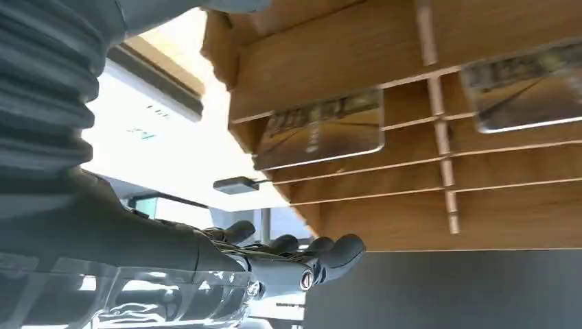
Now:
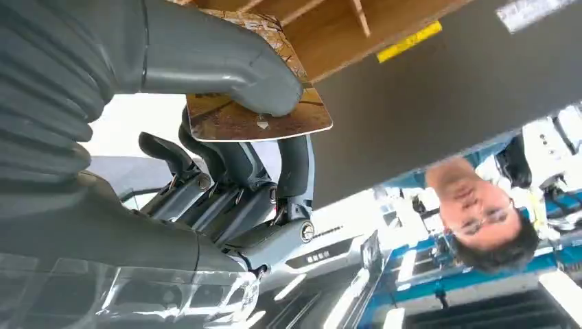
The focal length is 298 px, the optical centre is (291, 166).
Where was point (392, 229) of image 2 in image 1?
out of view
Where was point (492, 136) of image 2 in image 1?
out of view
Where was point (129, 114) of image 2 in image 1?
[167, 161]
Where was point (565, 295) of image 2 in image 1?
out of view
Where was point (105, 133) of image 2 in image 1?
[138, 169]
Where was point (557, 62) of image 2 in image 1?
out of view
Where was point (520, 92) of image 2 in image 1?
out of view
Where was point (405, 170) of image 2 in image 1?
out of view
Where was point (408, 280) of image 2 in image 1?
out of view
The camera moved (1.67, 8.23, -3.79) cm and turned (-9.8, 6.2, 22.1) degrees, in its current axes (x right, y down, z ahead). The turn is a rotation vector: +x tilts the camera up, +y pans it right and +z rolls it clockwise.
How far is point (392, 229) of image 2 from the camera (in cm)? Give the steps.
Match in image 1: out of view, so can't triangulate
Depth ≈ 563.5 cm
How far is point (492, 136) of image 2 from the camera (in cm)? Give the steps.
Match in image 1: out of view, so can't triangulate
Depth ≈ 28.4 cm
